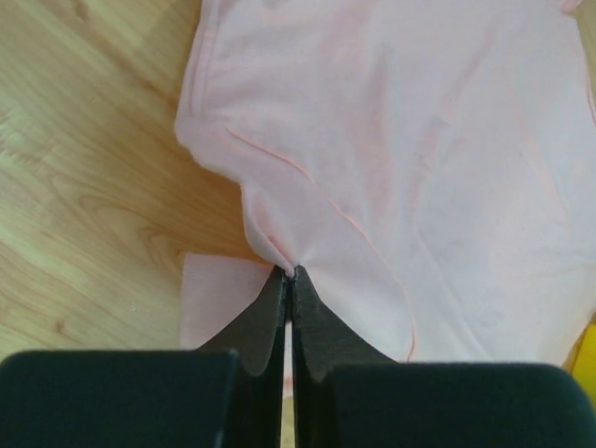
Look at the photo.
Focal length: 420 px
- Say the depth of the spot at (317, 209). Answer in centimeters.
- 32.2 cm
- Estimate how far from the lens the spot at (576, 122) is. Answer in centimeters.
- 51.1 cm
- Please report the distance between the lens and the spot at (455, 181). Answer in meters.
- 0.422 m
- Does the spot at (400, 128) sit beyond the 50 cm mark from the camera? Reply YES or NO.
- NO
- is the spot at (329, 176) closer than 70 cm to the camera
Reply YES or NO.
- YES
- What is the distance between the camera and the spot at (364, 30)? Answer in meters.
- 0.337 m
